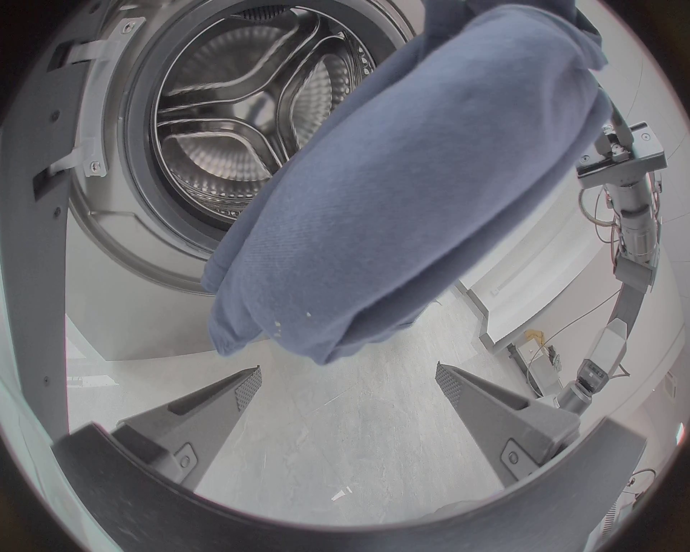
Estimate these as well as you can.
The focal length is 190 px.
**Question:** The surface at column 491, row 339 further away than the surface at column 263, row 123? Format: JSON
**Answer:** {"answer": true}

**Question:** How much distance separates the camera from the surface at column 260, row 128 in centimeters? Format: JSON
**Answer:** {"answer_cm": 32.2}

**Question:** How far away from the viewer does the surface at column 231, row 152 sit in centimeters? Format: JSON
**Answer:** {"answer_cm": 33.1}

**Question:** Tell me the distance from the viewpoint to the surface at column 214, row 122. [centimeters] Format: JSON
**Answer:** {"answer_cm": 26.2}

**Question:** Find the depth of the surface at column 484, row 273. [centimeters] Format: JSON
**Answer:** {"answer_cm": 190.2}

**Question:** From this vantage point, how far off is the surface at column 234, row 136 in centimeters? Format: JSON
**Answer:** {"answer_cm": 30.8}

**Question:** Based on this photo, what's the distance between the surface at column 484, row 273 and the surface at column 263, row 123 in centimeters? Format: JSON
**Answer:** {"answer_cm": 245.1}

